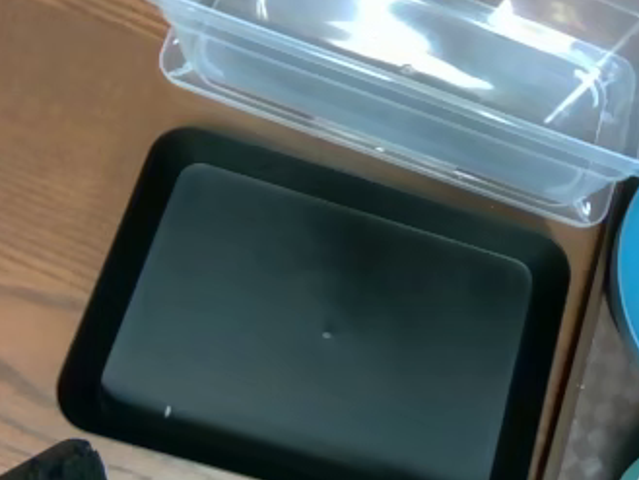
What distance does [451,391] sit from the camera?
1.292 feet

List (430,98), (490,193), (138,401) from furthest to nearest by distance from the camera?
(490,193), (138,401), (430,98)

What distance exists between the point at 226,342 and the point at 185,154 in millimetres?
124

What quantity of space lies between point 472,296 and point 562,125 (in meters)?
0.15

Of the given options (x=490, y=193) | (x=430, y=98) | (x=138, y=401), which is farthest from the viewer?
(x=490, y=193)

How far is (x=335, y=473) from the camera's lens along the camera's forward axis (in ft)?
1.25

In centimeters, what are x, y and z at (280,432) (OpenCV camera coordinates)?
(-2.3, 11.7, 38.6)

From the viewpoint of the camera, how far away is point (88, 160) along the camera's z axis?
428mm

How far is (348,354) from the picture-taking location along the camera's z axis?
0.40m

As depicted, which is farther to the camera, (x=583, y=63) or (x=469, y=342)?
(x=583, y=63)

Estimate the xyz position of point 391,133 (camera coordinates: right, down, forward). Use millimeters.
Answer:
(48, -71, 416)

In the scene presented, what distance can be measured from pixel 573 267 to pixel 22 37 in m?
0.41

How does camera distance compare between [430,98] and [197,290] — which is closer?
[430,98]

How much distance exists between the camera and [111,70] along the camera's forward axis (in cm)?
44.4

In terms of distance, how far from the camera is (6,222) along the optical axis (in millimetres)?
416

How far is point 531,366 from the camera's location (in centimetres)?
39.4

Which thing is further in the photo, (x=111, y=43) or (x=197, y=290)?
(x=111, y=43)

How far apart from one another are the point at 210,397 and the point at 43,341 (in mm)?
106

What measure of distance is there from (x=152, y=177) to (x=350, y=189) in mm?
126

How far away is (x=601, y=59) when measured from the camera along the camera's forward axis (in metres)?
0.44

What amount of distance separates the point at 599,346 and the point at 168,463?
0.28 meters

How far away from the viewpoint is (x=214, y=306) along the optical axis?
0.40 meters

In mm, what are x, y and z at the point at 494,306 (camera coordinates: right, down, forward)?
(116, 44, 409)
